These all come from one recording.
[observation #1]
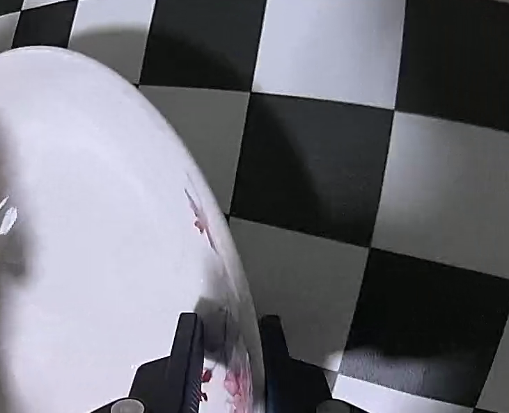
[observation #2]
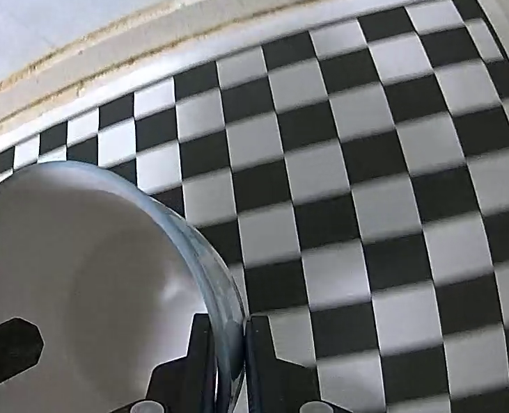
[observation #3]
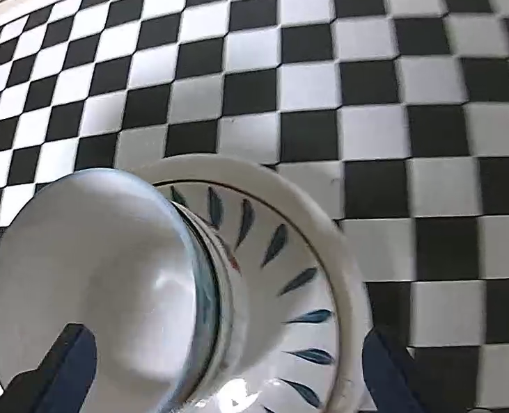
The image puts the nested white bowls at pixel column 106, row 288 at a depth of 203 millimeters.
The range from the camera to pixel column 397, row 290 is 239 millimeters.
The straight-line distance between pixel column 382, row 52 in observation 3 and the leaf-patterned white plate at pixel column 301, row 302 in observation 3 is 185 millimeters.
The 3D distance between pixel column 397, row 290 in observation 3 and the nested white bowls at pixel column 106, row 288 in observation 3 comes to 163 millimeters.
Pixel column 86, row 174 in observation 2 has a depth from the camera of 123 millimeters.
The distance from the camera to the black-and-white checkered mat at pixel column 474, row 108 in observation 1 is 109 millimeters.
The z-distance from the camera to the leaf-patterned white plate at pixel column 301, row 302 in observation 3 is 221 millimeters.
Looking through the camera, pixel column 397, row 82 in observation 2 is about 309 millimeters away.
